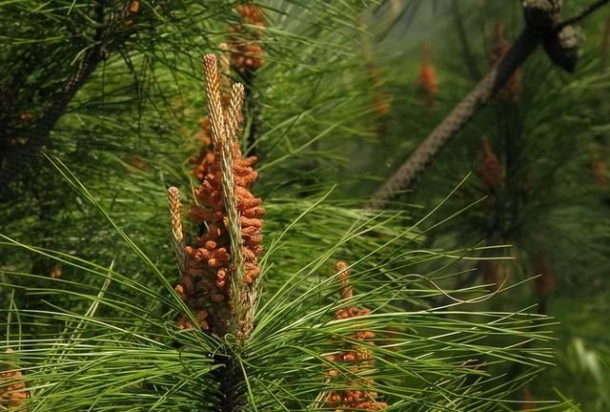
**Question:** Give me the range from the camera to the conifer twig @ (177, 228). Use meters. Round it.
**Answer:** roughly 1.07 meters

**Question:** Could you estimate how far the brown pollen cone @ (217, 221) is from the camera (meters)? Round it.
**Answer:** roughly 1.07 meters

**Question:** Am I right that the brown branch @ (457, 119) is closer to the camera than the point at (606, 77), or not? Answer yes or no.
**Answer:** yes

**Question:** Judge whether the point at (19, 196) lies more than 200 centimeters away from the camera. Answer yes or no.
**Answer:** no

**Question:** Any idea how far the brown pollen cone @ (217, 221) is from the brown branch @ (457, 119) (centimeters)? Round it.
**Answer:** roughly 61 centimeters

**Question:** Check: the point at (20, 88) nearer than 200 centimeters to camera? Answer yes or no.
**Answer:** yes

